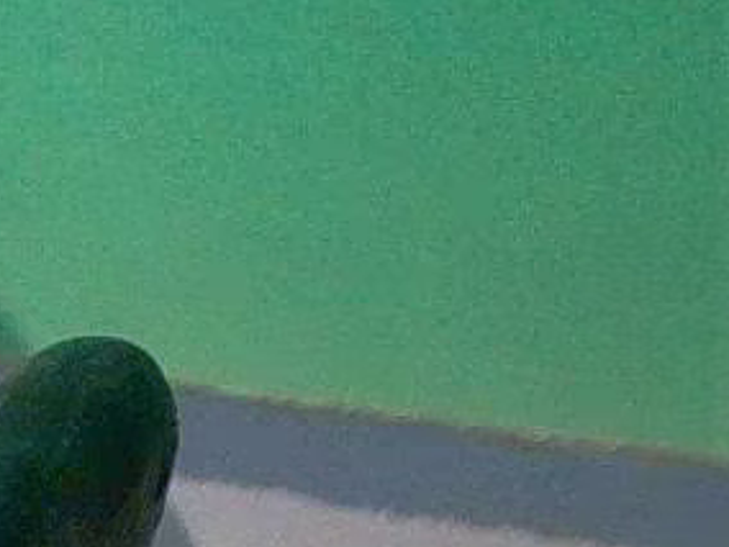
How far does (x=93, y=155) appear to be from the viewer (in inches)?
7.50

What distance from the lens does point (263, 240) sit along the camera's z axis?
18.4 centimetres

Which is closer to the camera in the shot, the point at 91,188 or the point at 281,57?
the point at 281,57

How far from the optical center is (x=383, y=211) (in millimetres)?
168

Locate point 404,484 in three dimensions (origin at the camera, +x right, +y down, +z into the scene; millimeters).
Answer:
(9, 47, 227)

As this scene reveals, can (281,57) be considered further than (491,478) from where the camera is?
No

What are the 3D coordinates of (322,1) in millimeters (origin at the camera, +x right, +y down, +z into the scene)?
(-6, -39, 153)

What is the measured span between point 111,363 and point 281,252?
9.0cm

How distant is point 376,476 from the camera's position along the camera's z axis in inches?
9.04

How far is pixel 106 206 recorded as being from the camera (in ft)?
0.645

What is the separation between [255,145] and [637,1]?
6.7 centimetres

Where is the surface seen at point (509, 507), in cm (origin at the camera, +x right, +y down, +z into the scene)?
(3.1, 5.0, 21.6)

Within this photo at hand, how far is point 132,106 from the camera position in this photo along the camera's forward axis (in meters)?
0.180

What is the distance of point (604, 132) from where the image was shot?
0.144m

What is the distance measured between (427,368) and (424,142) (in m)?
0.045

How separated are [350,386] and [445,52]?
0.072 metres

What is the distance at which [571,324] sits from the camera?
0.540 feet

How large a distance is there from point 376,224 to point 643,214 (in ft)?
0.145

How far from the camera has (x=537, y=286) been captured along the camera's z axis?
16.3cm
